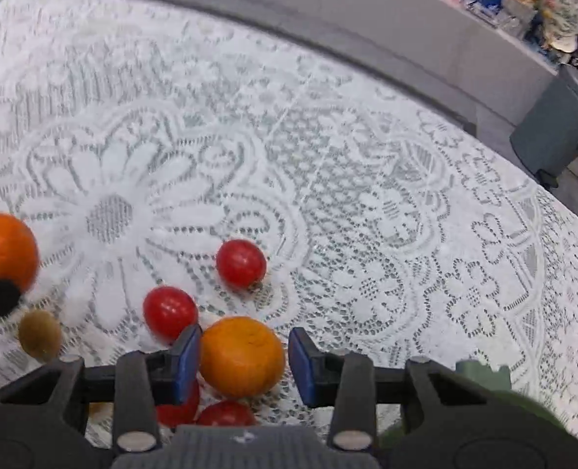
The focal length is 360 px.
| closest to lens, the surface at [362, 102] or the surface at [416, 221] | The surface at [416, 221]. |
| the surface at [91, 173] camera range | 9.5 inches. |
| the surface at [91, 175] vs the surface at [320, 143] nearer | The surface at [91, 175]. |
